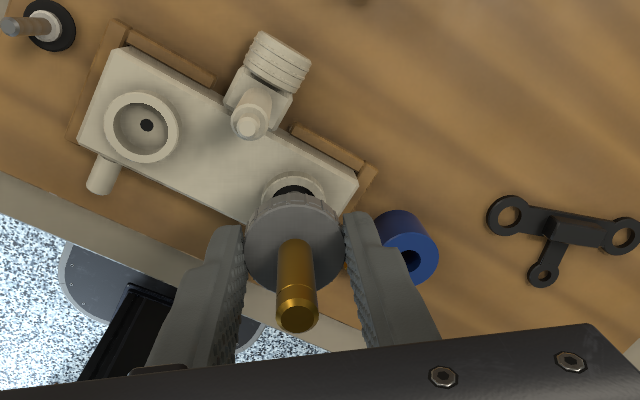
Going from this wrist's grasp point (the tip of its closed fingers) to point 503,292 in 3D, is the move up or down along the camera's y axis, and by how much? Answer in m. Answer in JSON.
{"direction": "down", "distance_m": 0.040}

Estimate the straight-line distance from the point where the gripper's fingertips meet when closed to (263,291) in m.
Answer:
0.103

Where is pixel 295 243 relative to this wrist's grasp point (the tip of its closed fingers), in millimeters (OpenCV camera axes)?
(1, -1, -15)

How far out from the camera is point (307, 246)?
0.150 metres

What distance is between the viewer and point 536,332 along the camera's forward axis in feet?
0.245

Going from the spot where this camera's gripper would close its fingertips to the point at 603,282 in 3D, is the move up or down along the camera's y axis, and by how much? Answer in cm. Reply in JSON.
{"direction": "down", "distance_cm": 3.5}

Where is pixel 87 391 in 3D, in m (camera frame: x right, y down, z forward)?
(-0.039, 0.032, 0.071)

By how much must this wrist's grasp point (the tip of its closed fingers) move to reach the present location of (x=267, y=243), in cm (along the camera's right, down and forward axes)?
(-0.9, 0.0, -1.1)

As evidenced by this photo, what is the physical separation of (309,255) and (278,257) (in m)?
0.011

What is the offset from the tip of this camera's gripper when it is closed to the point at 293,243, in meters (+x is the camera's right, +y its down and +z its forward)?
(0.000, -0.001, -0.015)

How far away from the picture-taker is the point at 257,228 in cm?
14.9

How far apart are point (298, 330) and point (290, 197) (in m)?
0.051

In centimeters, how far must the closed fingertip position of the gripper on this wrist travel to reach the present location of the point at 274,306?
11.0

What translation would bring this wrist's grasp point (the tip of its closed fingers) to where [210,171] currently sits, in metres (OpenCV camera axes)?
(-0.040, -0.029, 0.028)

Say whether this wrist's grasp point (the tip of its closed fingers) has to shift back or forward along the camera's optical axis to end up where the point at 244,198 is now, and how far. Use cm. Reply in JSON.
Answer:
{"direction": "forward", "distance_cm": 3.5}

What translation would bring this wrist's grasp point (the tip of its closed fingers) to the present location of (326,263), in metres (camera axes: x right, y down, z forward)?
(0.012, 0.008, -0.006)

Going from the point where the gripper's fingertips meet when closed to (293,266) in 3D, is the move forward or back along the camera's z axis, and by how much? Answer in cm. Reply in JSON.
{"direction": "back", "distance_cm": 2.9}

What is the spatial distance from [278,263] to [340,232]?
0.025 meters

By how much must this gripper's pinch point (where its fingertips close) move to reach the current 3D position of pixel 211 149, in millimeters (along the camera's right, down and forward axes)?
(-38, -38, 25)

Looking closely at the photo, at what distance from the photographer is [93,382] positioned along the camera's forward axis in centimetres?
7.3
